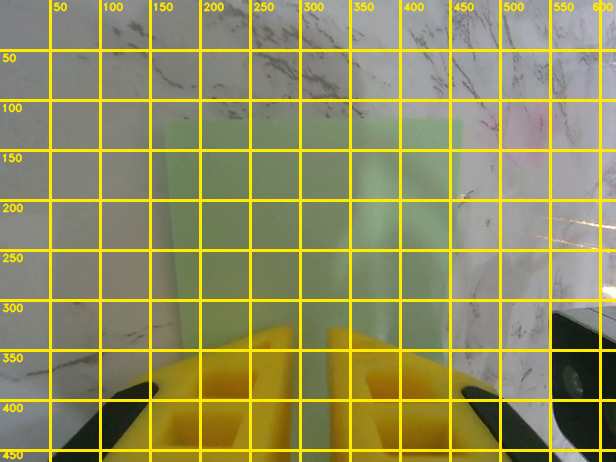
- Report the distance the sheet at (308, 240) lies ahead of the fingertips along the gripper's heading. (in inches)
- 0.4 in
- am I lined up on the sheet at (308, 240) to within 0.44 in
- no
